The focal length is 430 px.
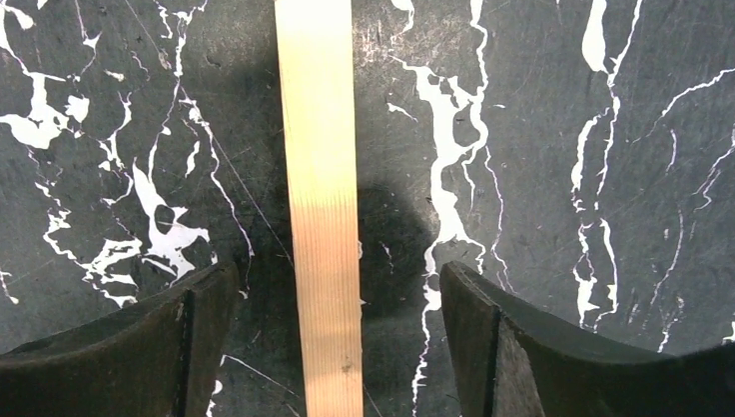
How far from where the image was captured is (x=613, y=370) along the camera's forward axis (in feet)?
0.168

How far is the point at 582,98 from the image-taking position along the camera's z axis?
0.155 metres

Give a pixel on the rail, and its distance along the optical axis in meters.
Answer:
(319,174), 0.146 meters

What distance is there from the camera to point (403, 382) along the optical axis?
6.95 inches

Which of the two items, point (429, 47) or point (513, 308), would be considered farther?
point (429, 47)

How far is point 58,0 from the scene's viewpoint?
0.121 meters

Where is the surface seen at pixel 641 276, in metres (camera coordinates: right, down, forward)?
(0.115, 0.029, 0.182)

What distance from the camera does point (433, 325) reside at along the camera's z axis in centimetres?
17.1

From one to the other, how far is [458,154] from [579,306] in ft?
0.284

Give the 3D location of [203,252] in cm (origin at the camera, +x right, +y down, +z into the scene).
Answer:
(-5.7, 1.5, 14.8)

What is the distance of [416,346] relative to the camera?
0.566ft

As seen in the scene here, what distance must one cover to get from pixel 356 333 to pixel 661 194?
0.132 m

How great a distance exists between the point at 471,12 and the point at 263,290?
0.386 ft

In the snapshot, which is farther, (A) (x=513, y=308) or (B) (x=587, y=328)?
(B) (x=587, y=328)

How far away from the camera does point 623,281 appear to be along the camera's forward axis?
0.181 m

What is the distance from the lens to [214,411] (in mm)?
166

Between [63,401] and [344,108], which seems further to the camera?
[344,108]

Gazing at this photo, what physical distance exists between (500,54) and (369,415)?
0.148 m
